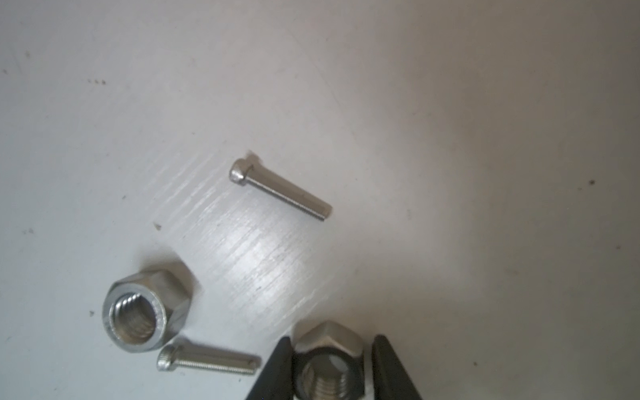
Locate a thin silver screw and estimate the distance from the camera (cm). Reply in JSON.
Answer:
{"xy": [208, 363], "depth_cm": 10.1}

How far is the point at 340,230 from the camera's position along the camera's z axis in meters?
0.10

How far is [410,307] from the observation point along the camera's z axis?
0.09 m

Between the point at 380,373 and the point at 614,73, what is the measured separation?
114mm

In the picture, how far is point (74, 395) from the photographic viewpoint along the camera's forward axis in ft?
0.37

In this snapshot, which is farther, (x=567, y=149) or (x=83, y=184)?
(x=83, y=184)

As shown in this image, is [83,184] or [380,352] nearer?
[380,352]

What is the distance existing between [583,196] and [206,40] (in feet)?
0.45

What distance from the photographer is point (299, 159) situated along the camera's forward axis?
0.10 metres

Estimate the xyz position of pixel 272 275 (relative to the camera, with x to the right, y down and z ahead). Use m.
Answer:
(-0.017, 0.026, 0.100)

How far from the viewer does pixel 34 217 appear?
10.9cm

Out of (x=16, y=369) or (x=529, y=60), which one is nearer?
(x=529, y=60)

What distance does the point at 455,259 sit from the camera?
0.09m

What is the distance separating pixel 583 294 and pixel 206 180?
0.14 metres

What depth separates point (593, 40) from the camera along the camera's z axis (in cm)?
8.1

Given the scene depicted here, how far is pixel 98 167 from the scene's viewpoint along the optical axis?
0.10m

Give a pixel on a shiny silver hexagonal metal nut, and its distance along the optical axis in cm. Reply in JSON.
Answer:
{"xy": [329, 374], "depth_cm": 9.5}

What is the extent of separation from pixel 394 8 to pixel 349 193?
5.9cm

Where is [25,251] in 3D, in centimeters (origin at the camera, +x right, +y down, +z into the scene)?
(-11.4, 1.9, 11.1)
